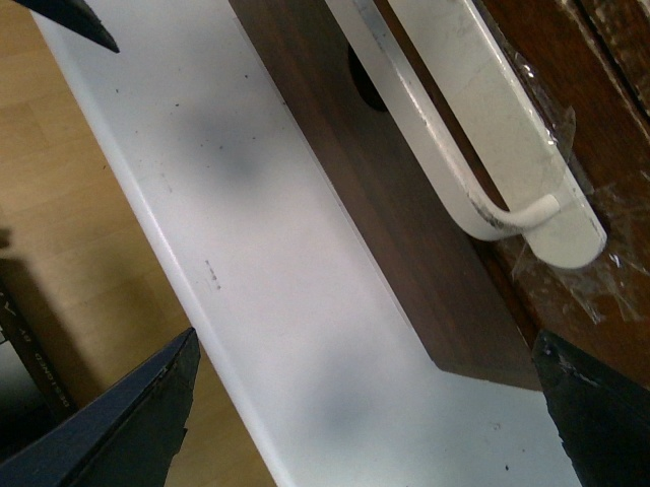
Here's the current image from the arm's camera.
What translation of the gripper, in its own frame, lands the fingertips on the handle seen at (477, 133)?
Right 4.9 cm, up 3.2 cm and forward 7.6 cm.
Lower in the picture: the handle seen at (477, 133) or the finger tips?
The finger tips.
